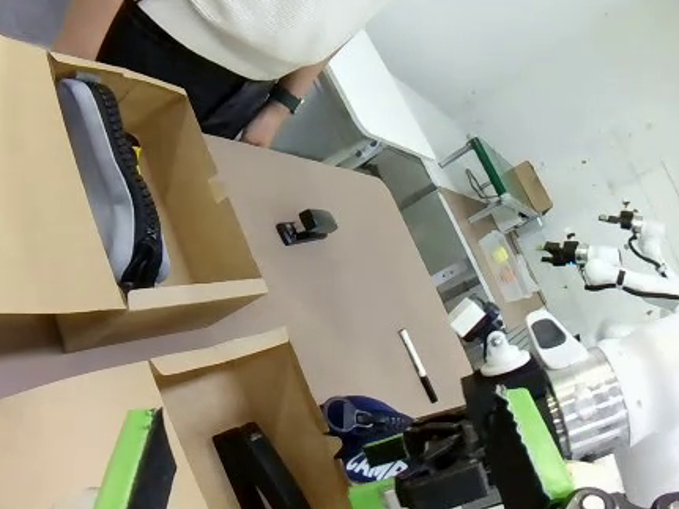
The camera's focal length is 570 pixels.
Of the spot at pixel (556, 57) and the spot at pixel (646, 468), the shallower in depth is the spot at pixel (646, 468).
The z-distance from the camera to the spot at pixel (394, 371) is 877 millimeters.
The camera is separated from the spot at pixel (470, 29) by 2763 millimeters.
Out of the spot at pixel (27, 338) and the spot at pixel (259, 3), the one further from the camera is the spot at pixel (259, 3).
